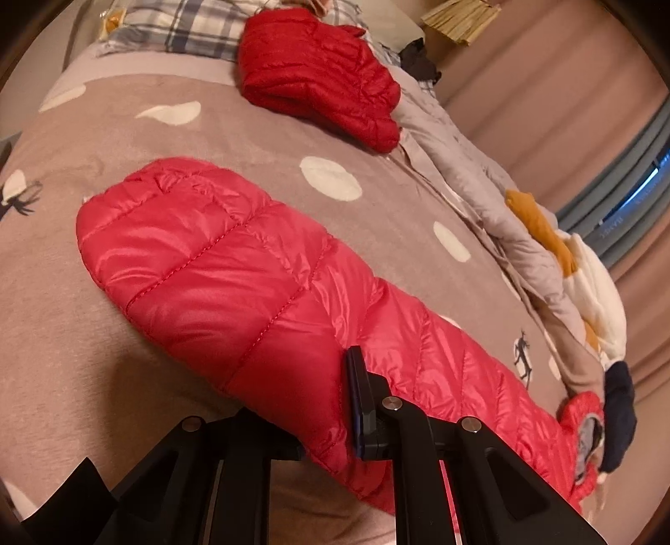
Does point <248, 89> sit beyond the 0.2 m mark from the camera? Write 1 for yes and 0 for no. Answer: 1
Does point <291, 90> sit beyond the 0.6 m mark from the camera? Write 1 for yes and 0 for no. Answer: 0
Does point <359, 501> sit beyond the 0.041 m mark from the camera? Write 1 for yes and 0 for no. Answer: 1
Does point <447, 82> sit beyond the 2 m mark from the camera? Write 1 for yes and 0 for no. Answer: 0
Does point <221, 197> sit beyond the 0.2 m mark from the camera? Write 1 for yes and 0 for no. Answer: 0
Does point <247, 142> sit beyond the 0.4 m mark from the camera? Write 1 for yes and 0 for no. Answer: 0
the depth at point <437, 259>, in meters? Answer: 0.262 m.
